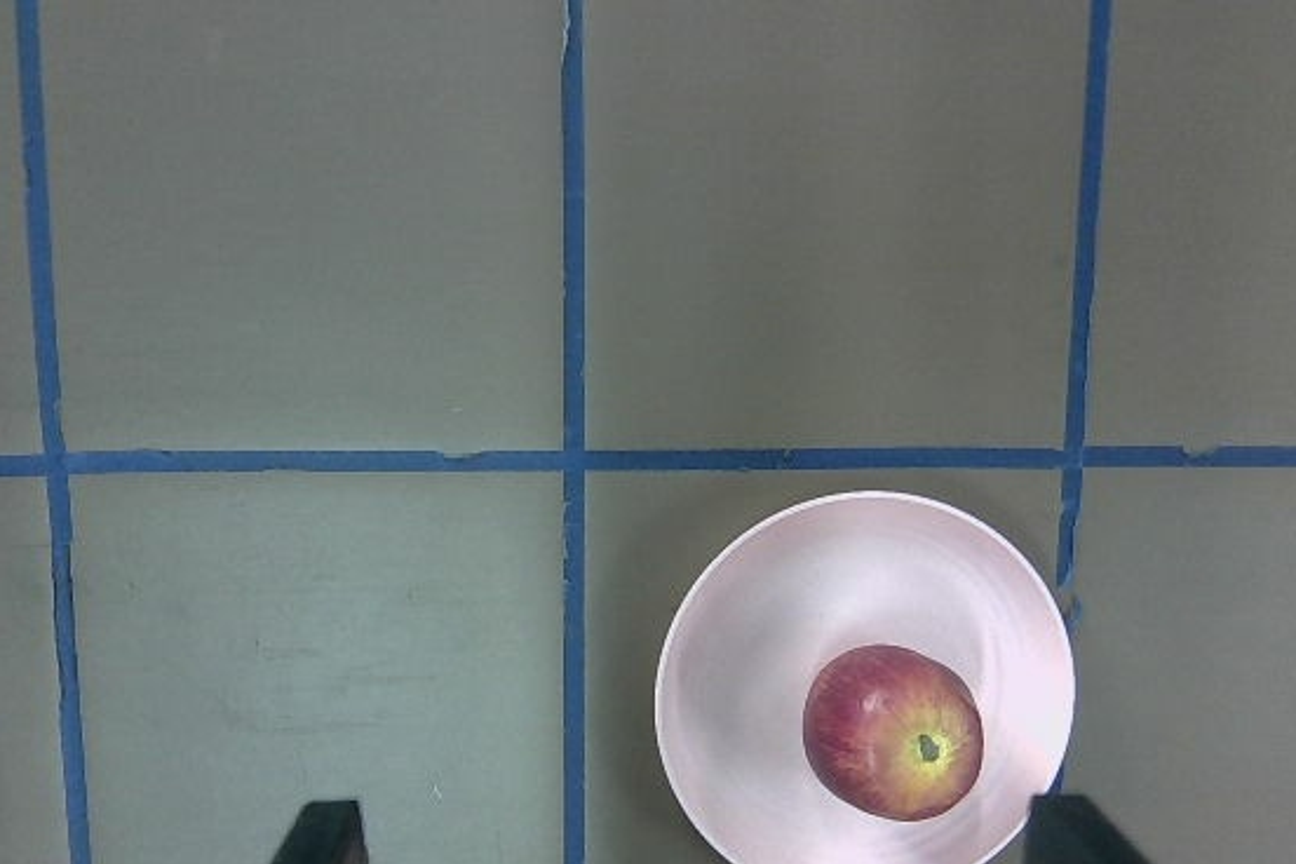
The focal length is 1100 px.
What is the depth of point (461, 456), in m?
0.51
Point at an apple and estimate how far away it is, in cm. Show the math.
Position in the image: (893, 740)
Opposite edges: (805, 702), (979, 760)
Span in the image = sqrt((979 - 805)^2 + (760 - 702)^2) = 183 px
Physical span: about 7.8 cm
Depth = focal length * physical span / span in the image = 1100 * 7.8 / 183 = 46.9 cm
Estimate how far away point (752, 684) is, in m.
0.53
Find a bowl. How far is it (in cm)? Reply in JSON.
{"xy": [841, 574], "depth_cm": 52.1}
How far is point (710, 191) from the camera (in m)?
0.50
